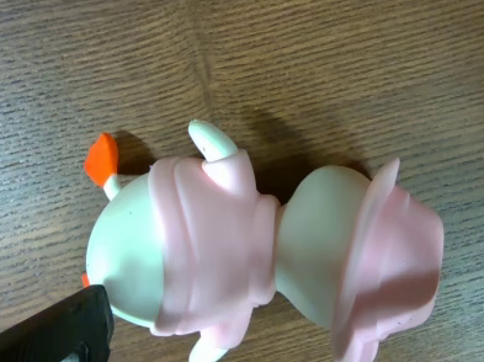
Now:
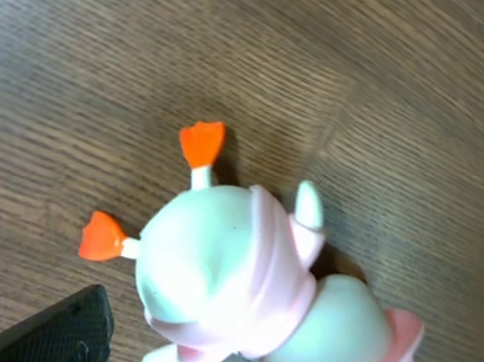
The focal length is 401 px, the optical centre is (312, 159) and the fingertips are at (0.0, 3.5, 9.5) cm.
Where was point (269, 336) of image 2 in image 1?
[254, 276]
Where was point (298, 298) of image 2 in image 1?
[256, 226]
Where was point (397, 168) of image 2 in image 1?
[292, 39]
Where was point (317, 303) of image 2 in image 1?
[283, 218]
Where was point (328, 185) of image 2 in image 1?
[242, 107]
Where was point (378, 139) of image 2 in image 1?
[252, 29]
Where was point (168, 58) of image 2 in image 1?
[24, 119]
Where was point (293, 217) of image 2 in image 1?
[205, 160]
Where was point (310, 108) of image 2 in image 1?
[169, 57]
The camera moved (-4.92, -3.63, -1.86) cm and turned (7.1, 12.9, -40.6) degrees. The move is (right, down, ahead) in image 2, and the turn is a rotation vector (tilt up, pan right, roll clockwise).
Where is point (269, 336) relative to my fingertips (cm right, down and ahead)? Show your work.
Match in image 1: (254, 276)
Lens distortion: small
Corrected for the turn = (254, 276) rotated by (-7.1, -12.9, 40.6) degrees = (70, 232)
Disparity in x = 70 - 269 = -199 px
Pixels from centre = 70 - 312 = -242 px
Depth = (focal length * move right - pixels from centre * move ahead) / disparity = (401 * (-4.92) - (-242) * (-1.86)) / (-199) = (-1972.92 - 450.12) / (-199) = -2423.04 / (-199) = 12.2 cm
Right of the camera = (x - centre x) * depth / focal length = (269 - 312) * 12.2 / 401 = -1.3 cm
Down from the camera = (y - centre y) * depth / focal length = (336 - 159) * 12.2 / 401 = 5.4 cm
Offset = (right, down, depth) - fingertips = (-1.3, 5.4, 12.2) - (0.0, 3.5, 9.5) = (-1.3, 1.9, 2.7) cm
Between the fingers? no
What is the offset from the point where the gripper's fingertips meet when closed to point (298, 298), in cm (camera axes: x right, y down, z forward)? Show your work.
Match in image 1: (256, 226)
Lens distortion: small
Corrected for the turn = (256, 226) rotated by (-7.1, -12.9, 40.6) degrees = (113, 190)
Disparity in x = 113 - 298 = -185 px
Pixels from centre = 113 - 312 = -199 px
Depth = (focal length * move right - pixels from centre * move ahead) / disparity = (401 * (-4.92) - (-199) * (-1.86)) / (-185) = (-1972.92 - 370.14) / (-185) = -2343.06 / (-185) = 12.7 cm
Right of the camera = (x - centre x) * depth / focal length = (298 - 312) * 12.7 / 401 = -0.4 cm
Down from the camera = (y - centre y) * depth / focal length = (298 - 159) * 12.7 / 401 = 4.4 cm
Offset = (right, down, depth) - fingertips = (-0.4, 4.4, 12.7) - (0.0, 3.5, 9.5) = (-0.4, 0.9, 3.2) cm
Between the fingers? no
